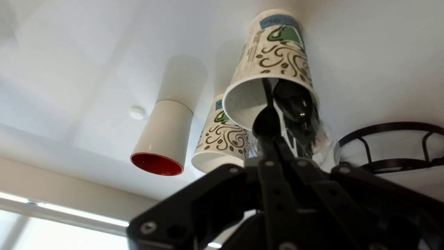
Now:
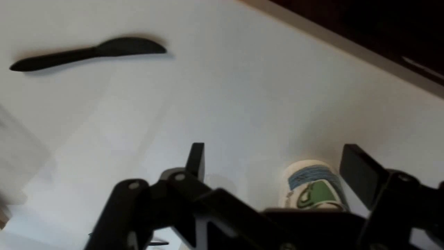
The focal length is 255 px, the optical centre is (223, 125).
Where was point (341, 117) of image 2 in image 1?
out of view
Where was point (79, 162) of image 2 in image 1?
[40, 11]
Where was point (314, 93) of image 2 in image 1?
out of view
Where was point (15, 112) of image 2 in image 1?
out of view
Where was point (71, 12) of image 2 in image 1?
out of view
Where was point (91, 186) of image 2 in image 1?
[57, 45]
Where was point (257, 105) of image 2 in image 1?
out of view
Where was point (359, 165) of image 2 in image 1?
on the gripper
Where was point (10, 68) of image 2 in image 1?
out of view
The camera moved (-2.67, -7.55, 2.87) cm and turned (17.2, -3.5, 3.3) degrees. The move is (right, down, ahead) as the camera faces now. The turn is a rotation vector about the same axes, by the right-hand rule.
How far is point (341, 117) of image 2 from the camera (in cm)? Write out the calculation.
Match in image 1: out of view, so can't triangulate
Depth ≈ 22.8 cm
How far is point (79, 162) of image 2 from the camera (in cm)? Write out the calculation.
Match in image 1: (40, 11)
Lens distortion: small
With the camera's turn undone = (40, 11) rotated by (-17.2, 3.5, -3.3) degrees = (71, 106)
Shift in y = 106 − 162 = -56 px
Pixels from centre = 106 − 125 = -19 px
Depth = (focal length × move down − pixels from centre × move ahead) ÷ shift = (255 × (-7.55) − (-19) × 2.87) ÷ (-56) = (-1925.25 − (-54.53)) ÷ (-56) = -1870.72 ÷ (-56) = 33.4 cm
